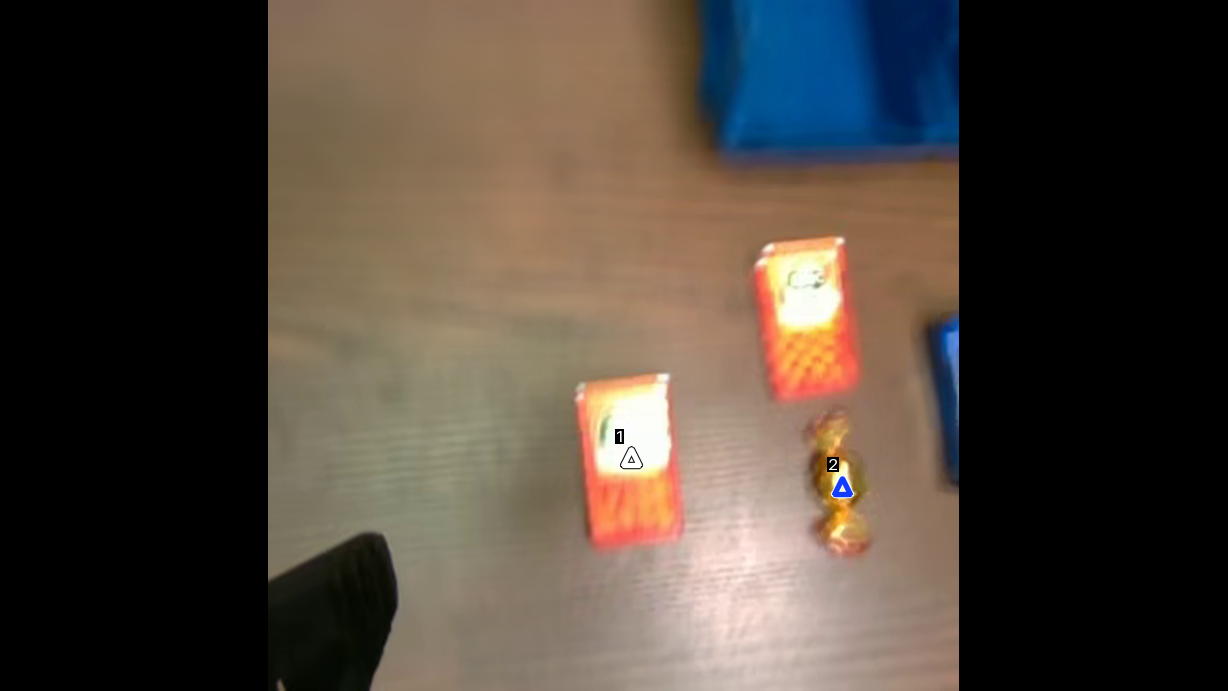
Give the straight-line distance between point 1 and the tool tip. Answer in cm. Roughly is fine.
The gap is 16 cm.

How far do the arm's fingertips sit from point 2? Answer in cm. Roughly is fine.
Something like 19 cm.

